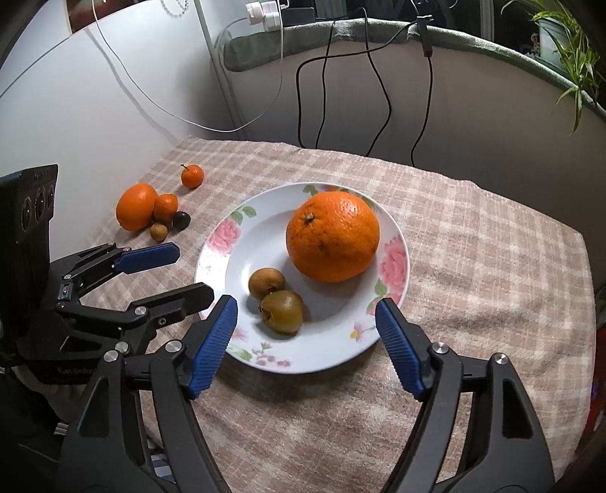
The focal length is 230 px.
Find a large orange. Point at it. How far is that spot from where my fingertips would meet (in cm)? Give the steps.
Where the fingertips would meet: at (305, 303), depth ≈ 12.9 cm
Large orange: at (333, 231), depth ≈ 15.3 cm
Forward = object depth - fingertip depth = 15.3 - 12.9 = 2.4 cm
Right of the fingertips ≈ 1.8 cm
Down from the fingertips ≈ -4.1 cm
Straight-line distance = √(forward² + right² + down²) = √(2.4² + 1.8² + (-4.1)²) = 5.1 cm
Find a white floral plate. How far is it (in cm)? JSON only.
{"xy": [247, 242], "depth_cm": 22.1}
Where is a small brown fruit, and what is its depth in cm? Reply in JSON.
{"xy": [268, 280], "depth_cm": 17.5}
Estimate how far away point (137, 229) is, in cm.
28.0
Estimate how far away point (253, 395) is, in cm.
14.4
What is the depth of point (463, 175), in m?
0.350
